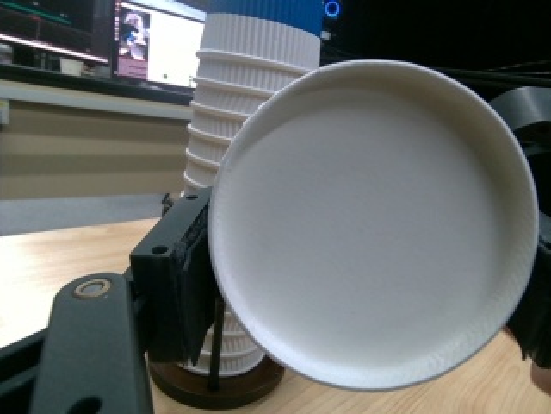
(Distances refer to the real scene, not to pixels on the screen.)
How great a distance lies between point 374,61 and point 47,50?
1.951m

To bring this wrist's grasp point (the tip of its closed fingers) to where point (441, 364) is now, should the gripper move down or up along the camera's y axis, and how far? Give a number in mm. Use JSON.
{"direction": "down", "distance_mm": 30}

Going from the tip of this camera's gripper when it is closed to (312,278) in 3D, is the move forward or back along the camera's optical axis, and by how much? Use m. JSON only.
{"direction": "back", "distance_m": 0.027}

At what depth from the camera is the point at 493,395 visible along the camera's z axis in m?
0.303

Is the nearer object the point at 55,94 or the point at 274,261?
the point at 274,261

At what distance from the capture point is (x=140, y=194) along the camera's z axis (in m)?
1.737

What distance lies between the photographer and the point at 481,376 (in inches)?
12.75

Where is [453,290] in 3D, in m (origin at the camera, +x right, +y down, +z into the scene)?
(0.040, 0.019, 0.080)

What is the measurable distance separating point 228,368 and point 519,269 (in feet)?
0.755

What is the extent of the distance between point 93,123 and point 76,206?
0.396 meters

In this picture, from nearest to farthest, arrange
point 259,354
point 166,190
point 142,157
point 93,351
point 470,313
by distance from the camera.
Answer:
point 93,351 < point 470,313 < point 259,354 < point 142,157 < point 166,190

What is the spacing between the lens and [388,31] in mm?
1348

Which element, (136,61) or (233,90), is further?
(136,61)

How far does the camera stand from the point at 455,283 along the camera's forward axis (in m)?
0.080

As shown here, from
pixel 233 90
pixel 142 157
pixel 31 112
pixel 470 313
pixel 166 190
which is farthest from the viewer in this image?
pixel 166 190

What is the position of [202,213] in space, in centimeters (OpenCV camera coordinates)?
(-1.7, 0.1, 9.2)

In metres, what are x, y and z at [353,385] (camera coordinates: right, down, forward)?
(0.016, 0.036, 0.074)

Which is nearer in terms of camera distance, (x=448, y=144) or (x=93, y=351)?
(x=93, y=351)

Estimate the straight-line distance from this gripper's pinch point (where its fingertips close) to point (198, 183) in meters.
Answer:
0.147

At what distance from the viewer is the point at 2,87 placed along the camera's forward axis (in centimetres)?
127.1

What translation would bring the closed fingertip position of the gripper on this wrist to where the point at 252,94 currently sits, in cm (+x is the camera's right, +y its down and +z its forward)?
(-3.3, -6.6, 10.4)

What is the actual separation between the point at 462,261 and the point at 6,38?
1938mm

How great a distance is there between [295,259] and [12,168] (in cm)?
157.5

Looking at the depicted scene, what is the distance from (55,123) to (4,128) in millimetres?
154

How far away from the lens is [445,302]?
8.0 cm

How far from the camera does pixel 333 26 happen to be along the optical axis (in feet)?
4.885

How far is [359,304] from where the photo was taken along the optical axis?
8.2cm
